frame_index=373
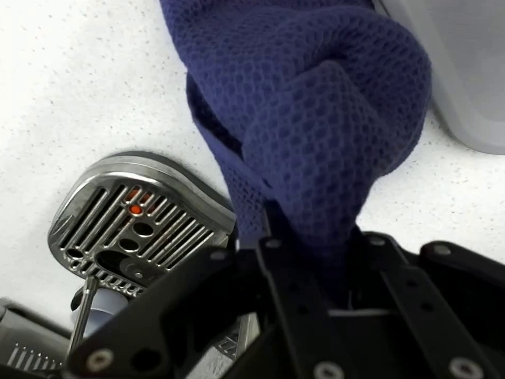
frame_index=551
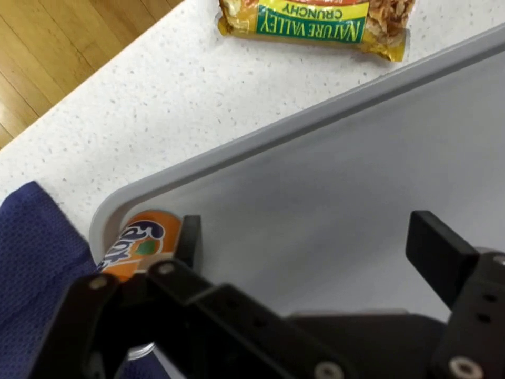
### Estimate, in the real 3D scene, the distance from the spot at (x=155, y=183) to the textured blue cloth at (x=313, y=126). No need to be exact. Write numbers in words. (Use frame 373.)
Two hundred twenty millimetres

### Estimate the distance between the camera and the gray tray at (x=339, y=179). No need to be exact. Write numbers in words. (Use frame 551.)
Three hundred millimetres

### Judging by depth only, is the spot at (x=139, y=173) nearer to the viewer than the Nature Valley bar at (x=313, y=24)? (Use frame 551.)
No

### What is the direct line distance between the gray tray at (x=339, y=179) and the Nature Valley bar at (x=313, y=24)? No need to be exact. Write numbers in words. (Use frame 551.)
One hundred fourteen millimetres

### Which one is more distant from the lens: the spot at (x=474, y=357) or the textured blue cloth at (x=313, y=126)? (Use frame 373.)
The textured blue cloth at (x=313, y=126)

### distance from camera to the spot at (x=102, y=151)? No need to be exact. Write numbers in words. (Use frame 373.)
Three hundred forty-eight millimetres

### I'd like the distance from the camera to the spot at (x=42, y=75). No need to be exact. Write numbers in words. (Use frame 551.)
One thousand sixty-seven millimetres

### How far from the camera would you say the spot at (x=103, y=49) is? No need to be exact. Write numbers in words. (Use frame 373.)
Two hundred eighty-four millimetres

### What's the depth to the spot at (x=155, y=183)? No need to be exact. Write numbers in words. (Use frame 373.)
Three hundred twenty-four millimetres

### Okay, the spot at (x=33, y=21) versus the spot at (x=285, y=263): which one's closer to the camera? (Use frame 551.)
The spot at (x=285, y=263)

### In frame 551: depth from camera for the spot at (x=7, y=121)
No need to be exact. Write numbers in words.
One thousand one hundred nineteen millimetres

